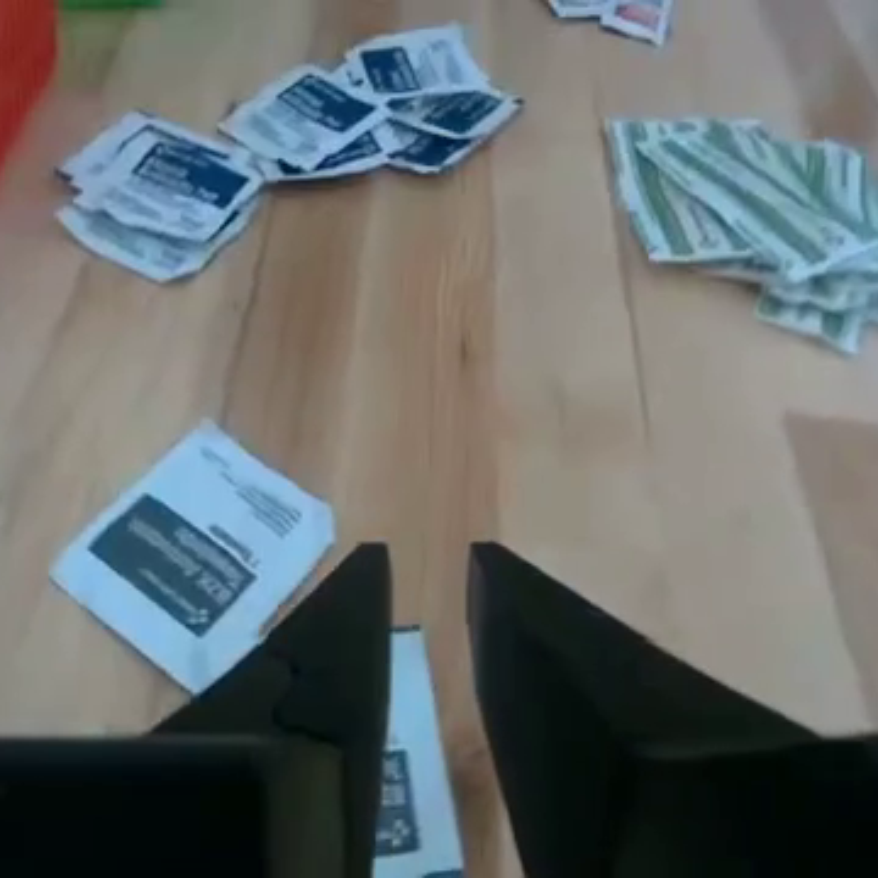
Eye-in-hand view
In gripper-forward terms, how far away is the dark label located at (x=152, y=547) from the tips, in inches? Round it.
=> 3 in
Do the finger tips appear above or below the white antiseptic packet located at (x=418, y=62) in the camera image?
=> Below
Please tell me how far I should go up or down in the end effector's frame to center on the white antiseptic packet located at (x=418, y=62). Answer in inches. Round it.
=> Up 4 in
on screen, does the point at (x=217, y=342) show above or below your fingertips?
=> Above
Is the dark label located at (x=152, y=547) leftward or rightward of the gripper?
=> Left
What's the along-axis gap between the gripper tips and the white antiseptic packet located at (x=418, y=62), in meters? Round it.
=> 0.26 m
